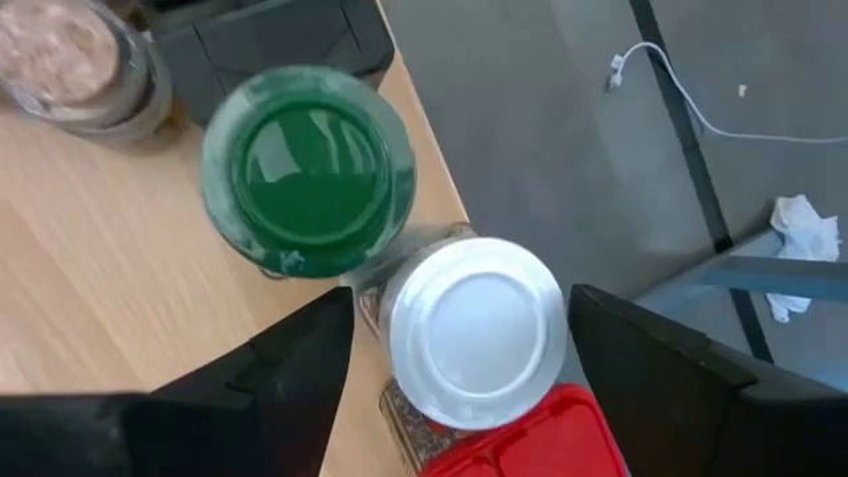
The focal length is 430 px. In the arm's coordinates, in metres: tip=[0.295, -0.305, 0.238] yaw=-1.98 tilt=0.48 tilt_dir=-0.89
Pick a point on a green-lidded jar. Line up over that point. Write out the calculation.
Green-lidded jar: at (308, 172)
Spot straight below the gripper: (464, 307)
Gap right in the picture ≈ -0.039 m
Gap up in the picture ≈ 0.029 m
Picture right, in the arm's axes = (cos(yaw), sin(yaw)) = (cos(-1.98), sin(-1.98)) = (-0.398, -0.917)
Picture up, in the arm's axes = (-sin(yaw), cos(yaw)) = (0.917, -0.398)
Move = gap right × picture right + gap up × picture up = -0.039 × (-0.398, -0.917) + 0.029 × (0.917, -0.398) = (0.042, 0.024) m
New position = tip + move = (0.295, -0.305) + (0.042, 0.024) = (0.337, -0.281) m
Length of the move = √(0.042² + 0.024²) = 0.048 m
Lined up to begin with (within 0.02 m)? 0.048 ≥ 0.02, so no
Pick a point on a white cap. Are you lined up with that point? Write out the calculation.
White cap: at (478, 338)
Spot straight below the gripper: (464, 307)
Gap right in the picture ≈ 0.002 m
Gap up in the picture ≈ -0.007 m
Picture right, in the arm's axes = (cos(yaw), sin(yaw)) = (cos(-1.98), sin(-1.98)) = (-0.398, -0.917)
Picture up, in the arm's axes = (-sin(yaw), cos(yaw)) = (0.917, -0.398)
Move = gap right × picture right + gap up × picture up = 0.002 × (-0.398, -0.917) + (-0.007) × (0.917, -0.398) = (-0.007, 0.001) m
New position = tip + move = (0.295, -0.305) + (-0.007, 0.001) = (0.288, -0.304) m
Length of the move = √((-0.007)² + 0.001²) = 0.007 m
Lined up (within 0.02 m)? 0.007 < 0.02, so yes
